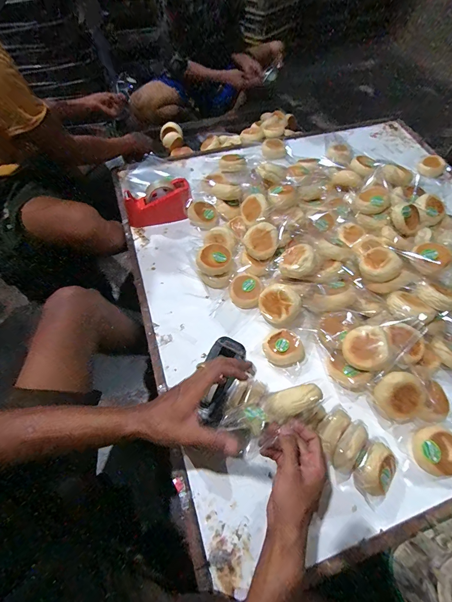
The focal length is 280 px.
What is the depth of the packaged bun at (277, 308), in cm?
71.7
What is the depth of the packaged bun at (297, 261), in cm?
71.7
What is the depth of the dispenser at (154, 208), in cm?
88.0
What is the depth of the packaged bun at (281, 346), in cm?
68.1
